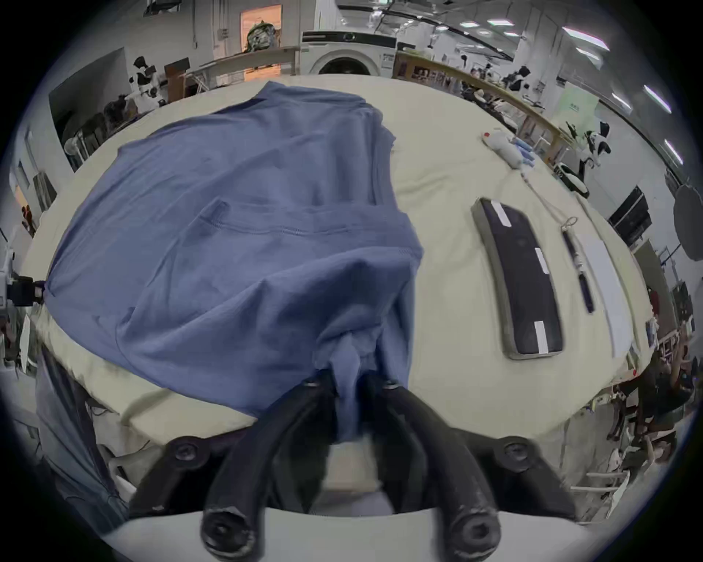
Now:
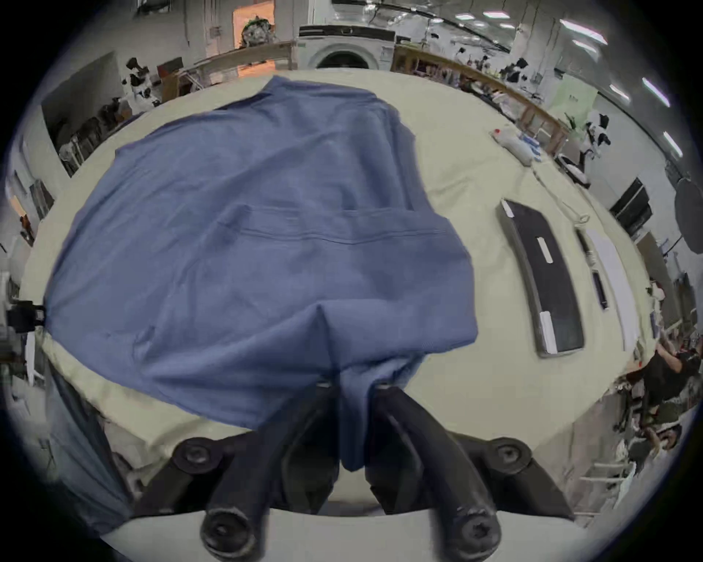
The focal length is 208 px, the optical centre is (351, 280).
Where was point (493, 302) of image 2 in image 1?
[455, 297]
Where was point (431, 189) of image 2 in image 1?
[403, 187]
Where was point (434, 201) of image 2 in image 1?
[403, 198]
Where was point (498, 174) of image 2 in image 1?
[479, 175]
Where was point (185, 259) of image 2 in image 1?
[168, 248]
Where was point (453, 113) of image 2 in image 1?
[444, 118]
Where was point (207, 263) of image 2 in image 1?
[186, 252]
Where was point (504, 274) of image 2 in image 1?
[471, 270]
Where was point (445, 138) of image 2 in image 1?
[428, 140]
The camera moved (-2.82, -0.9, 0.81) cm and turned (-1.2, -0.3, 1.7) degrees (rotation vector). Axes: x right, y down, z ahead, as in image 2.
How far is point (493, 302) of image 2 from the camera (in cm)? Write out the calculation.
In image 1: (455, 297)
Lens distortion: too large to triangulate
Depth by eye ~ 13.0 cm
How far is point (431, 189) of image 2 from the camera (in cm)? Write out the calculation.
In image 1: (403, 187)
Lens distortion: too large to triangulate
Depth by eye ~ 18.2 cm
